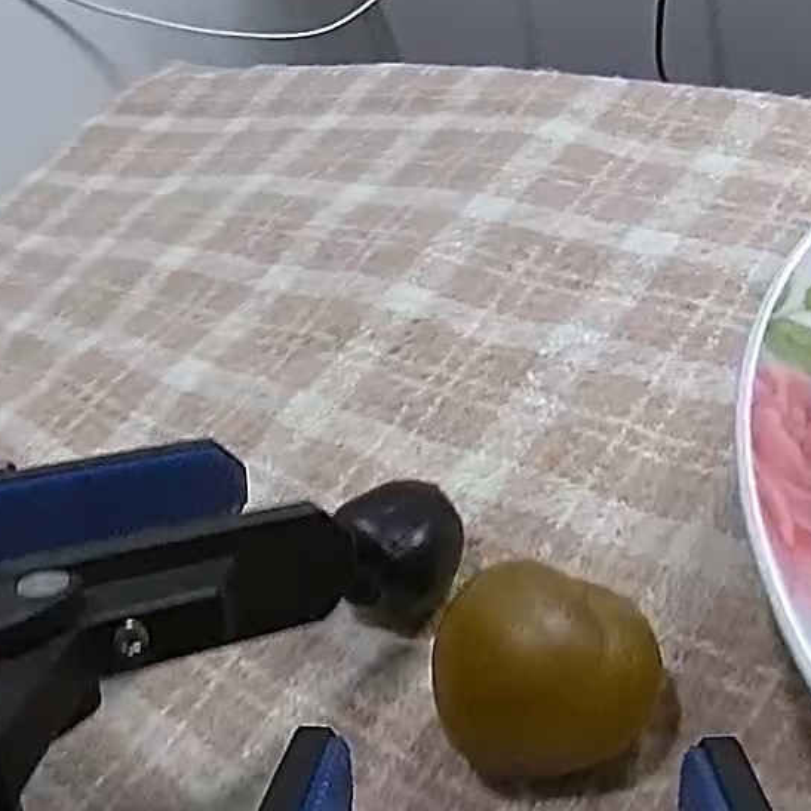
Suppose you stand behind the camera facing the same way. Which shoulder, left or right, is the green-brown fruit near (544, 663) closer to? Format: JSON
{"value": "right"}
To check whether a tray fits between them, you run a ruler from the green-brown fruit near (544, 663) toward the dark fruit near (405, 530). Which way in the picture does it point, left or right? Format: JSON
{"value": "left"}
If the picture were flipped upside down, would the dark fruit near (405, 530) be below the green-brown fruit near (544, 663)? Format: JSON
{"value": "yes"}
